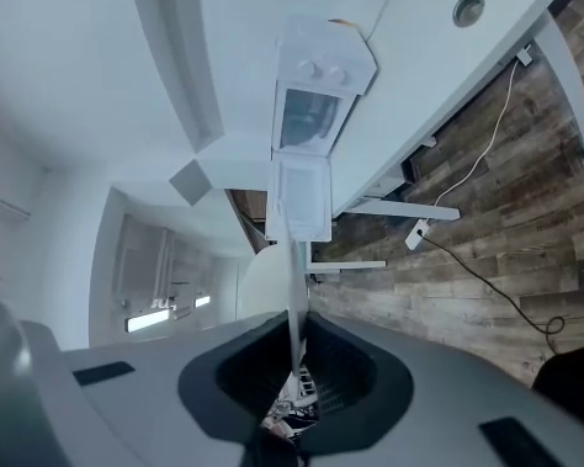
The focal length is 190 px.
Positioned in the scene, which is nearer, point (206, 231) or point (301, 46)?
point (301, 46)

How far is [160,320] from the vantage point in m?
2.69

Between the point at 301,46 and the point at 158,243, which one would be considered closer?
the point at 301,46

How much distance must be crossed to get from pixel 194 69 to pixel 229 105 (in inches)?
10.07

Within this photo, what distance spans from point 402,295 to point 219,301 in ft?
16.95

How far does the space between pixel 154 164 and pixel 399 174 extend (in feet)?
5.25

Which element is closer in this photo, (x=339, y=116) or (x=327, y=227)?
(x=339, y=116)

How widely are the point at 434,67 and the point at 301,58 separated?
285 millimetres

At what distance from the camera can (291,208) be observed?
2.279 feet

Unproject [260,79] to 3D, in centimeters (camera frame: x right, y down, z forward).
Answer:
(-15.5, -68.8, 68.0)

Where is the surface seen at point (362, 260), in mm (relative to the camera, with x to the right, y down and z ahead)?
(762, 302, 1922)

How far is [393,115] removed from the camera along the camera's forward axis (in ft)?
1.06

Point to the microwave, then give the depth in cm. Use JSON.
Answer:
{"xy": [314, 106], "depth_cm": 52.5}

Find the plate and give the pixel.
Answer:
(291, 298)

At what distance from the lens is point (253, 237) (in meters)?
3.73

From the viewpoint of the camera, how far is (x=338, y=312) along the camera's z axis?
254.7 cm

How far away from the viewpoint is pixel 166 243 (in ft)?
9.58

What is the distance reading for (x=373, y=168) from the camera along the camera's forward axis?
1.367 ft

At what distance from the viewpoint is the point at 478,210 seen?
2.220 ft
